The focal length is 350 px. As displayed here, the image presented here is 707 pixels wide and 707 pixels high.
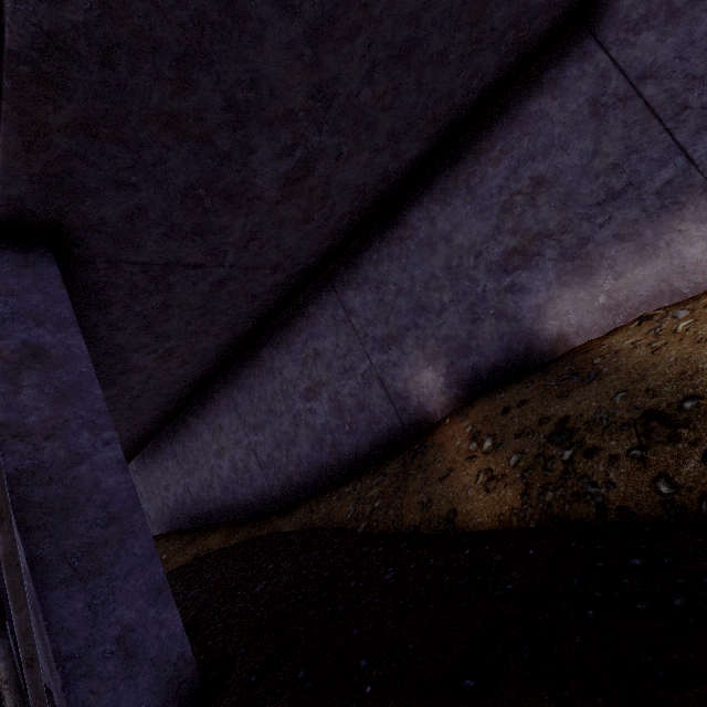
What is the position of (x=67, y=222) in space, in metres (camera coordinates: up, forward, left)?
(1.05, 2.83, 2.28)

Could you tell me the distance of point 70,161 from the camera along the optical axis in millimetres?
2410

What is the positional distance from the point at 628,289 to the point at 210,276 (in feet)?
15.0

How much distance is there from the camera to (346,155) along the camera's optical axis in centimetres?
357

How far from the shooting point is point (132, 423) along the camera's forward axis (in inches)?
342

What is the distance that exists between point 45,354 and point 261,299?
339 centimetres

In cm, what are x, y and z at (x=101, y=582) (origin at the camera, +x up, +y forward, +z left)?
(-139, 214, 153)

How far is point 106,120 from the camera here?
7.48 feet

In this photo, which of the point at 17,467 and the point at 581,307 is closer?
the point at 17,467

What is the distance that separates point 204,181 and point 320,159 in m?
1.12

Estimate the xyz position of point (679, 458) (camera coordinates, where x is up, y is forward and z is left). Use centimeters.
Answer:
(-55, 183, -169)

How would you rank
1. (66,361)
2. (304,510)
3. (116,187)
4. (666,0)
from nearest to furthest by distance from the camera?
(66,361) → (116,187) → (666,0) → (304,510)

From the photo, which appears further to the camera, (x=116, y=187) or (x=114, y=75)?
(x=116, y=187)

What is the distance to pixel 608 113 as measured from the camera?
3.31m

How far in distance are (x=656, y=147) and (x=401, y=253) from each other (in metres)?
2.70

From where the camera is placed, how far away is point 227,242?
13.0ft

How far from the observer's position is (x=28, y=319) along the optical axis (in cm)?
251

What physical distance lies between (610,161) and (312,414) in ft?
17.6

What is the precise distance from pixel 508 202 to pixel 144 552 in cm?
462

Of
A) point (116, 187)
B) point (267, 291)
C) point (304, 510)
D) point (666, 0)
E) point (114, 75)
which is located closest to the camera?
point (114, 75)

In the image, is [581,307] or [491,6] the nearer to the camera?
[491,6]

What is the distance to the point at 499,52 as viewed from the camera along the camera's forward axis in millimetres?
3258

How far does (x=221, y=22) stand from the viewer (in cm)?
208
